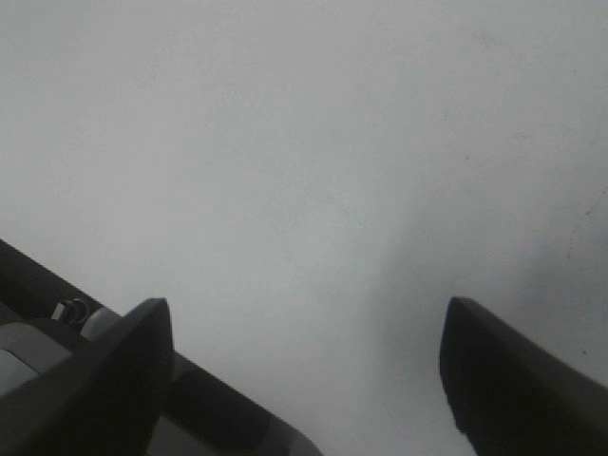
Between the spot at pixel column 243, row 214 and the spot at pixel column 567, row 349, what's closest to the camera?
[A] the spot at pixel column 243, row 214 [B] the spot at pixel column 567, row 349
B
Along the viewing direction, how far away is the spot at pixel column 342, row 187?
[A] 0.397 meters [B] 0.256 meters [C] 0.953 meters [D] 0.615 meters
B
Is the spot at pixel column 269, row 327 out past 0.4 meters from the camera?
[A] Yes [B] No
B
